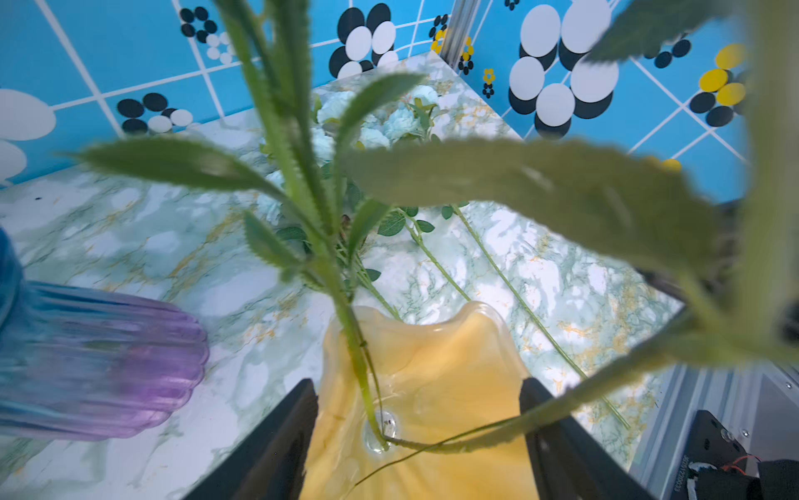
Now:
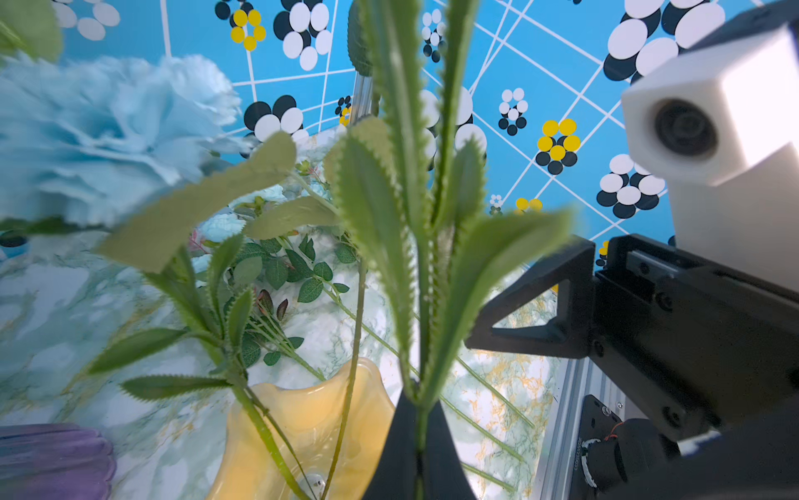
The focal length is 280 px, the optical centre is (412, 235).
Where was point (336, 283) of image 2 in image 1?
[420, 221]
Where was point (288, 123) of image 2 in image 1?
[380, 40]
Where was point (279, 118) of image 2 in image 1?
[371, 32]
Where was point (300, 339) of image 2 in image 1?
[377, 272]
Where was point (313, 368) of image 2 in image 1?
[389, 305]
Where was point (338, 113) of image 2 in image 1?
[432, 35]
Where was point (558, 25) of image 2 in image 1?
out of view
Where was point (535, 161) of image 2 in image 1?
[689, 105]
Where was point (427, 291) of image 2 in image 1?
moved
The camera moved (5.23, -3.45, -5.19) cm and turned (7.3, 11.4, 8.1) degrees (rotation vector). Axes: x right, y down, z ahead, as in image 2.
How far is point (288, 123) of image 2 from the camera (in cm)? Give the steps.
Match in image 1: (380, 40)
Lens distortion: small, but non-square pixels can throw off triangulation
Estimated depth ≈ 59.3 cm
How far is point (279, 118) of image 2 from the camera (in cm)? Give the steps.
Match in image 1: (371, 32)
Lens distortion: small, but non-square pixels can throw off triangulation
Estimated depth ≈ 56.6 cm
